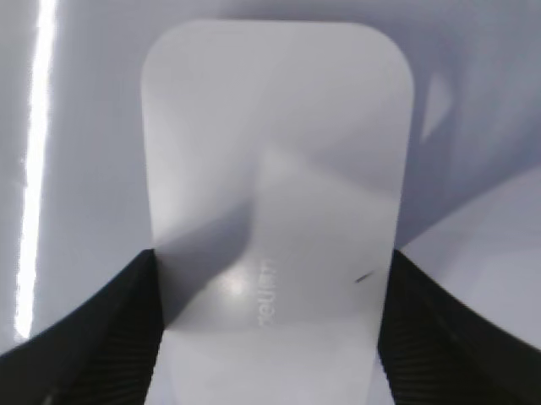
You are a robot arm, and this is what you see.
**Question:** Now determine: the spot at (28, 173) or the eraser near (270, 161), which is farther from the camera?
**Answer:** the spot at (28, 173)

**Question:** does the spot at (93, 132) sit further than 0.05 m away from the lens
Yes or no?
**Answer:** yes

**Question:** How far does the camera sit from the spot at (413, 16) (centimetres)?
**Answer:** 10.5 cm

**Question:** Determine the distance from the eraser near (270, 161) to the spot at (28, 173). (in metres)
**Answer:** 0.089 m

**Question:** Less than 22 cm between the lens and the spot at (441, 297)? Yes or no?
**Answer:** yes

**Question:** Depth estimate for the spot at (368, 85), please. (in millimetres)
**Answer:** 89 mm

